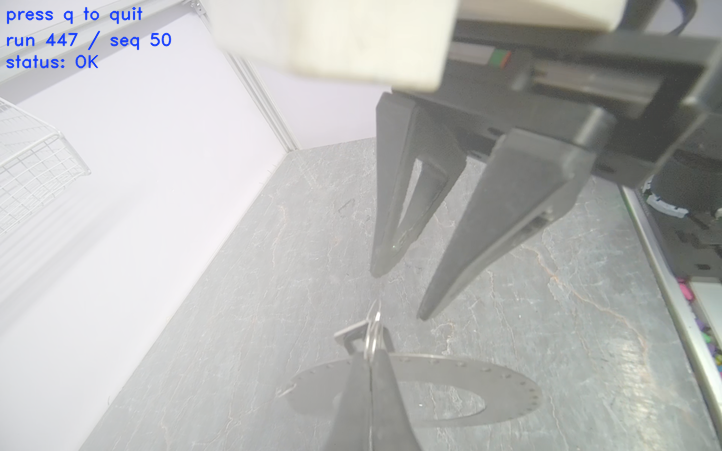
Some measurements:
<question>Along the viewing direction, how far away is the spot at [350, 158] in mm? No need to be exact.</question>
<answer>620</answer>
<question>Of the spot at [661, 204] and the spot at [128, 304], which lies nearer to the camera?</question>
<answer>spot at [661, 204]</answer>
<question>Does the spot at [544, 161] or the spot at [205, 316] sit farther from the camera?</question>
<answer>spot at [205, 316]</answer>
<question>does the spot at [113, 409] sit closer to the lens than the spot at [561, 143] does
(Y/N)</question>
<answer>N</answer>
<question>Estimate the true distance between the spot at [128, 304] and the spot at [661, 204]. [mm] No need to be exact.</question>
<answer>798</answer>
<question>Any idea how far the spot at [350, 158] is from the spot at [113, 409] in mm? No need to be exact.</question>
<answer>598</answer>
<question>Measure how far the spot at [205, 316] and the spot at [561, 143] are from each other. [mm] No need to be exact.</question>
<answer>546</answer>
